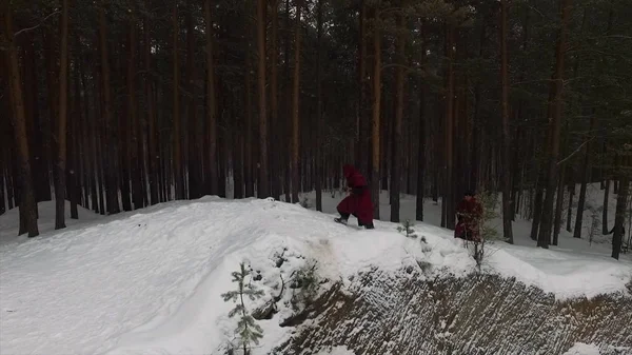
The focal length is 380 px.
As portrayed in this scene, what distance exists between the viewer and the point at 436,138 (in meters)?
23.8

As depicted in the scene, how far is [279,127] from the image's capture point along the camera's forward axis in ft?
73.0

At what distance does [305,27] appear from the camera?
61.7ft

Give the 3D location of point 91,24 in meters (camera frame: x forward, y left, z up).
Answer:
(14.82, 8.80, 5.98)

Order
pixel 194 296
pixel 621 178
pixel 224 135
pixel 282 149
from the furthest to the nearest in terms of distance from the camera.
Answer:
1. pixel 282 149
2. pixel 224 135
3. pixel 621 178
4. pixel 194 296

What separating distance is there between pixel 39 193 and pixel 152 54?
8.65 metres

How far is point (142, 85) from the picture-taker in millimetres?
20219

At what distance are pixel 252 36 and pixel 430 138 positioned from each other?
18.7 m

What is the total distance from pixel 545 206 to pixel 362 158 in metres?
6.49

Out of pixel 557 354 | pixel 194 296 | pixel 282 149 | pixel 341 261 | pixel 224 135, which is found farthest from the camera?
pixel 282 149

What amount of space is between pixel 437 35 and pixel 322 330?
15.9 metres

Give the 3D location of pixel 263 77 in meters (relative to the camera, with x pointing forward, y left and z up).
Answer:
(12.74, 1.75, 3.37)

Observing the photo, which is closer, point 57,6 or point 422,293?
point 422,293

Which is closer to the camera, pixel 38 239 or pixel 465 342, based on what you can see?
pixel 465 342

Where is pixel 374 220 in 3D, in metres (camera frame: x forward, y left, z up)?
(11.13, -1.72, -1.27)

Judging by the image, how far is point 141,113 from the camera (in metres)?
19.1

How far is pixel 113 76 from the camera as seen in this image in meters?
18.6

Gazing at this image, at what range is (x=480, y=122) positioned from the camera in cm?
1970

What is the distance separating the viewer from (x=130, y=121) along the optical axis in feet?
52.3

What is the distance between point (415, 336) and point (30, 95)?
17199mm

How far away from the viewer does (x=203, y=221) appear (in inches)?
306

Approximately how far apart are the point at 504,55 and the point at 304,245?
1026 centimetres

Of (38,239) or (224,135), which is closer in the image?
(38,239)
